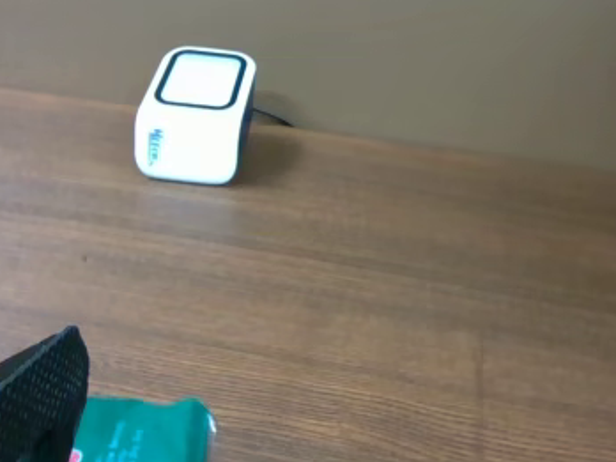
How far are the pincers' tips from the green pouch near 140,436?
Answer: 23.1 centimetres
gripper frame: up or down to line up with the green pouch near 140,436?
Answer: down
